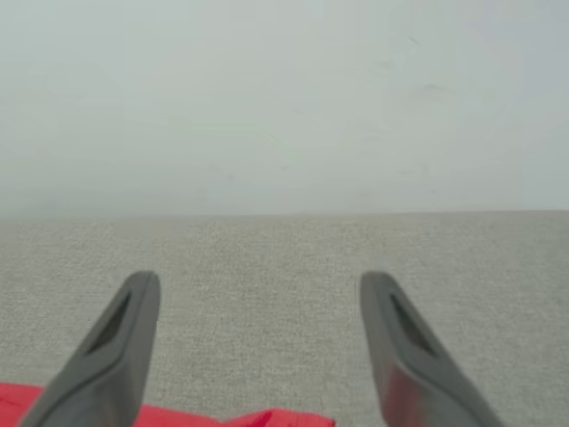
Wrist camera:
the point at (x=161, y=61) distance to camera (inches):
22
farther from lens, the point at (x=141, y=302) or the point at (x=248, y=5):
point at (x=248, y=5)
Euclidean the point at (x=323, y=299)–the point at (x=507, y=90) (inches):
14
depth to the point at (x=323, y=147) (inches):
24
